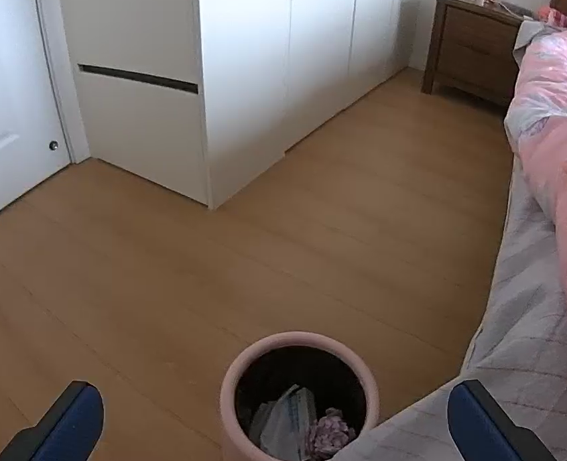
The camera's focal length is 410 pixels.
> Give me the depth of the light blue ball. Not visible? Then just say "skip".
skip
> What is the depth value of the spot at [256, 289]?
0.831 m.
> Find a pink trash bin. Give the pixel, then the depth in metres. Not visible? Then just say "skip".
[299, 424], 0.489 m
